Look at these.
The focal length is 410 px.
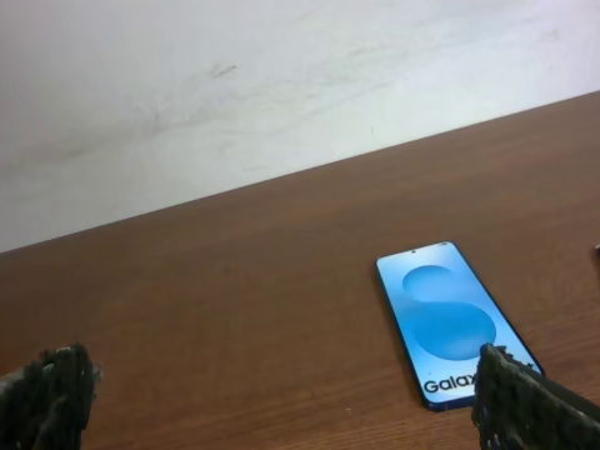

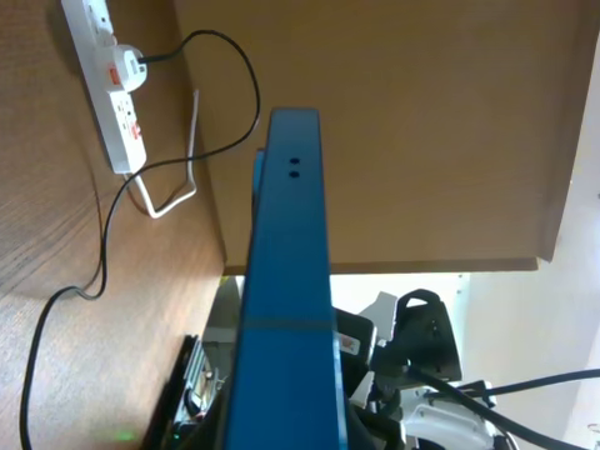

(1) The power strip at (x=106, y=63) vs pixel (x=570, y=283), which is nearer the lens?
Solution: power strip at (x=106, y=63)
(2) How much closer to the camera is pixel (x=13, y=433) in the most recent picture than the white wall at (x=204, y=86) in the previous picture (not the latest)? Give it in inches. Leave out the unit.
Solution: 9.2
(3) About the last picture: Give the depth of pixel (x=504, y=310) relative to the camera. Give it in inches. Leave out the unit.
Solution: 120.7
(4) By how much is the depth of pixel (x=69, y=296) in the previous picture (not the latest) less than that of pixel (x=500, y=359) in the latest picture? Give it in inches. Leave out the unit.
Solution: 109.4
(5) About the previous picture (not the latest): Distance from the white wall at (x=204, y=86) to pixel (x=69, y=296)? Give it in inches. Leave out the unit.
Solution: 12.8
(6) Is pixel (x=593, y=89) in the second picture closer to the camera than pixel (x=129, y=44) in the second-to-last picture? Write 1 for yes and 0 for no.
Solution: 0
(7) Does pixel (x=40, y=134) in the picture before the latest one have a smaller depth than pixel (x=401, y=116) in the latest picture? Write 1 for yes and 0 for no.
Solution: 1
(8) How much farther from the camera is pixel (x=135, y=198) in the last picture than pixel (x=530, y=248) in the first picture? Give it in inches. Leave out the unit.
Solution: 8.3
